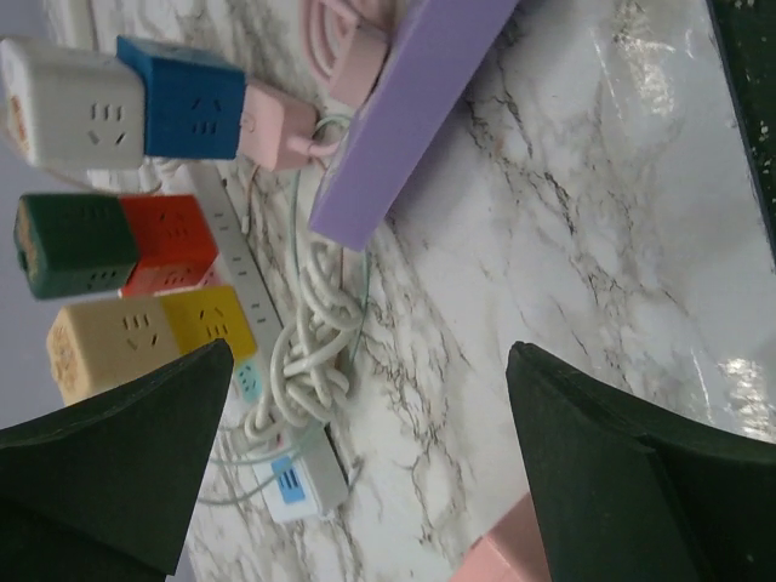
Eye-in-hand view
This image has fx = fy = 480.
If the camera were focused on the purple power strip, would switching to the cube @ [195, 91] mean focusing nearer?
No
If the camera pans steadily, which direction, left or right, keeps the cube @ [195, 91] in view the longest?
Left
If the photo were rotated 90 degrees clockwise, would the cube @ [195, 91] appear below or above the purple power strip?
Above
